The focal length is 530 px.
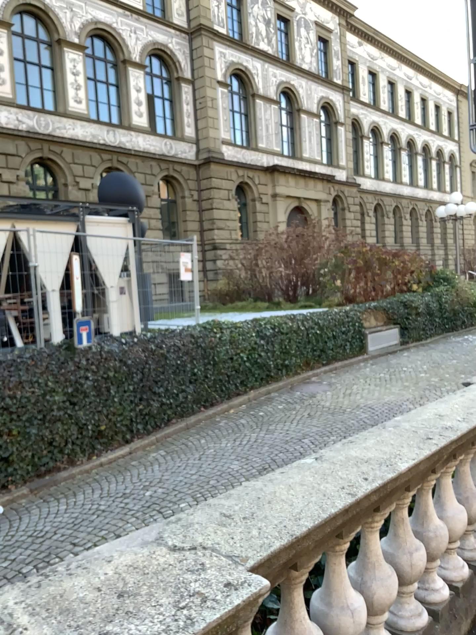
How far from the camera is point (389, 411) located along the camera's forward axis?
2.49 meters

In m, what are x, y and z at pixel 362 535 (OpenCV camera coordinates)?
(0.46, 0.83, 1.95)

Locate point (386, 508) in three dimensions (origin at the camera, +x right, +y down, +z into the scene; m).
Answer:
(0.54, 0.71, 1.91)

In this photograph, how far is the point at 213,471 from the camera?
1.74 m

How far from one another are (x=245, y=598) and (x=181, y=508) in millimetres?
410

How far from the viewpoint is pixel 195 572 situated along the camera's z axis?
113cm

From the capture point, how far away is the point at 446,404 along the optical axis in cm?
257

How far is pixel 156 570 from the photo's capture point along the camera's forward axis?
3.73ft

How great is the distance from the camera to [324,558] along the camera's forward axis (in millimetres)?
1802

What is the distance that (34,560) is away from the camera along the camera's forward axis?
1.21 metres

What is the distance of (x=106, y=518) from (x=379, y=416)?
1.38 metres

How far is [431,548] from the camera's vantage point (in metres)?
2.45

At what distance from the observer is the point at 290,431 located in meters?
2.18

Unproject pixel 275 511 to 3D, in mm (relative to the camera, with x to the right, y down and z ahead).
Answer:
(102, 537, 1421)
